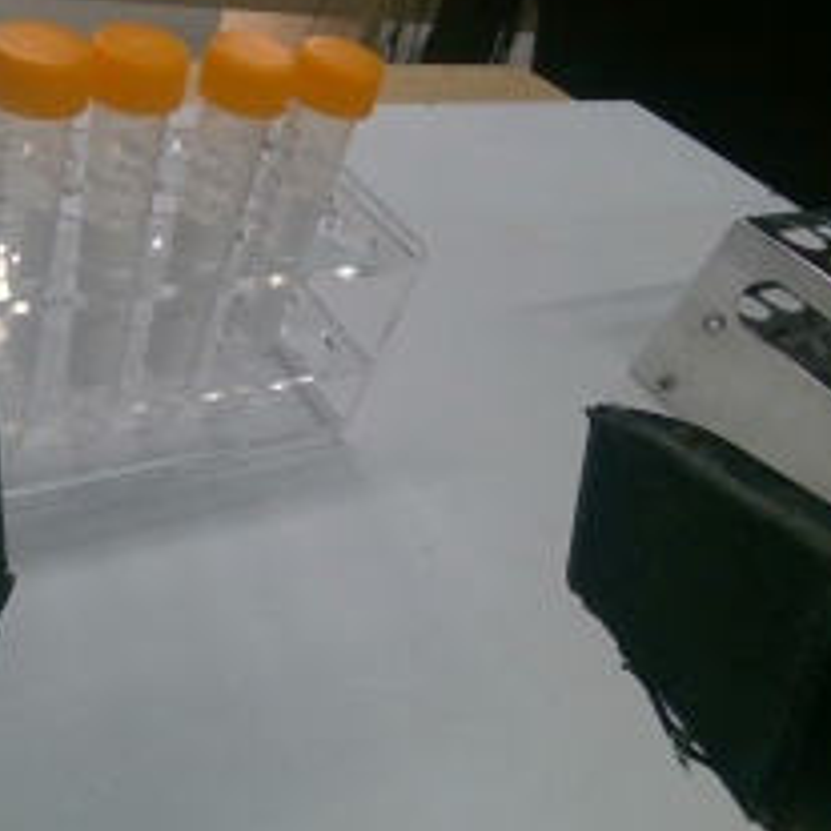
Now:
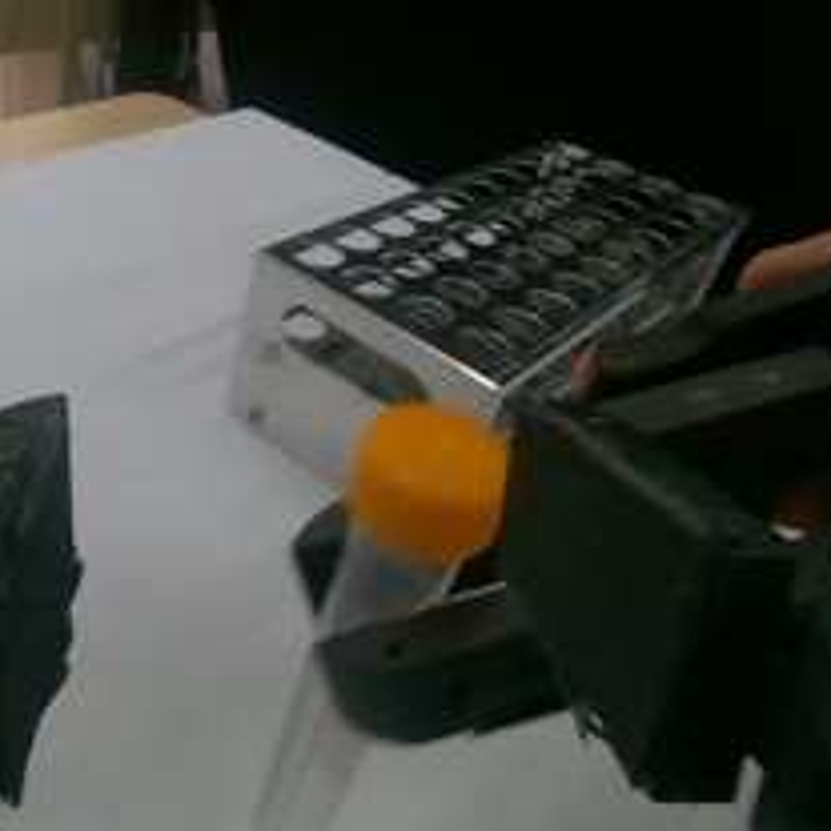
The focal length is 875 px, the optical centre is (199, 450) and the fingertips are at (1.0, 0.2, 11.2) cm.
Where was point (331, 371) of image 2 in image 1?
[782, 353]
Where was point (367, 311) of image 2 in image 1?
out of view
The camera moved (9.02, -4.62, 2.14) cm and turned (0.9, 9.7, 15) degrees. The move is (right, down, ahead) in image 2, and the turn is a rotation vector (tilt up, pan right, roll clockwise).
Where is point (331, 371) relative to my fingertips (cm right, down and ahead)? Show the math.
In image 1: (782, 353)
Lens distortion: small
Corrected for the turn = (782, 353) rotated by (-0.9, -9.7, -15) degrees = (551, 258)
Parallax in x = 551 − 331 = 220 px
Pixels from centre = 551 − 199 = 352 px
Depth = (focal length × move right − pixels from centre × move ahead) ÷ parallax = (875 × 9.02 − 352 × 2.14) ÷ 220 = (7892.5 − 753.28) ÷ 220 = 7139.22 ÷ 220 = 32.5 cm
Right of the camera = (x − centre x) × depth ÷ focal length = (331 − 199) × 32.5 ÷ 875 = 4.9 cm
Down from the camera = (y − centre y) × depth ÷ focal length = (371 − 450) × 32.5 ÷ 875 = -2.9 cm
From the fingertips = (right, down, depth) − fingertips = (4.9, -2.9, 32.5) − (1.0, 0.2, 11.2) = (3.9, -3.1, 21.3) cm
If I closed now, would that point be between the fingertips? no
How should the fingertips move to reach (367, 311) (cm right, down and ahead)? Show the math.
In image 1: out of view, so can't triangulate
Depth ≈ 29.3 cm
Right of the camera = (x − centre x) × depth ÷ focal length = (367 − 199) × 29.3 ÷ 875 = 5.6 cm
Down from the camera = (y − centre y) × depth ÷ focal length = (311 − 450) × 29.3 ÷ 875 = -4.7 cm
From the fingertips = (right, down, depth) − fingertips = (5.6, -4.7, 29.3) − (1.0, 0.2, 11.2) = (4.6, -4.9, 18.1) cm
If I closed now, would that point be between the fingertips? no
